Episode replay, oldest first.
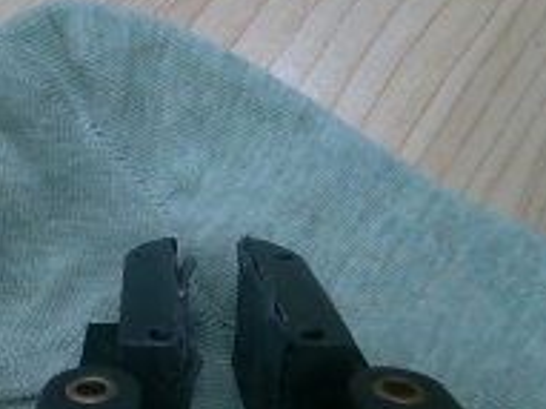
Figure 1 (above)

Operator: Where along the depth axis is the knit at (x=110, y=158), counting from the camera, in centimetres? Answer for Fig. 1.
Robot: The knit at (x=110, y=158) lies at roughly 10.9 centimeters from the camera.
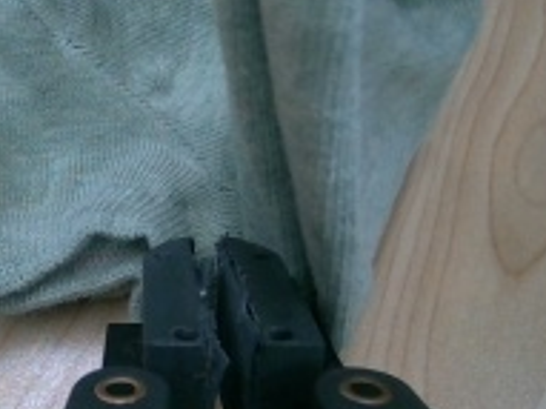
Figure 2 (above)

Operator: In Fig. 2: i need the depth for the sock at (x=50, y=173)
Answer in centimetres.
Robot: The photo places the sock at (x=50, y=173) at a depth of 10.8 centimeters.
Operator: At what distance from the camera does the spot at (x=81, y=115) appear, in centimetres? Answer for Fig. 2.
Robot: By my estimate, the spot at (x=81, y=115) is 11.8 centimeters from the camera.
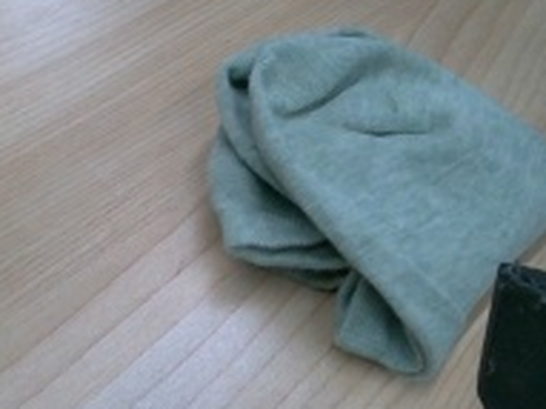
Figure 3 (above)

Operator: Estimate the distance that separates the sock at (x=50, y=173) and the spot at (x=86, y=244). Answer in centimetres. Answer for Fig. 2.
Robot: The 3D distance between the sock at (x=50, y=173) and the spot at (x=86, y=244) comes to 1.9 centimeters.
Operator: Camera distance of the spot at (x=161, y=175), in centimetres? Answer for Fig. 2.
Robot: Along the camera's viewing axis, the spot at (x=161, y=175) is 11.1 centimeters out.
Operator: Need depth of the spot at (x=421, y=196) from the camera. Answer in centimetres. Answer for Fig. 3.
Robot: From where the picture was taken, the spot at (x=421, y=196) is about 17.0 centimeters away.
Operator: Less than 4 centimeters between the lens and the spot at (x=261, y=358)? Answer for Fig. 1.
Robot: no
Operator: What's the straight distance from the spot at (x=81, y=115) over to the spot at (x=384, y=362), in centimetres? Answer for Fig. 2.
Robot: Going straight from the spot at (x=81, y=115) to the spot at (x=384, y=362) covers 7.5 centimeters.
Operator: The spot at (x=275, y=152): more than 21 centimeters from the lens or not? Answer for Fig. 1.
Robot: no
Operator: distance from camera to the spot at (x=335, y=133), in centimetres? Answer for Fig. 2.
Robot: The z-distance from the camera to the spot at (x=335, y=133) is 8.3 centimeters.
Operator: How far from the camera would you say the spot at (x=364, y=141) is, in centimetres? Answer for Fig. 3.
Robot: The spot at (x=364, y=141) has a depth from the camera of 17.3 centimeters.
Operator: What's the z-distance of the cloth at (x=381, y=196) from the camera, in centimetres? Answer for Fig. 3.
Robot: The distance from the camera to the cloth at (x=381, y=196) is 16.6 centimeters.
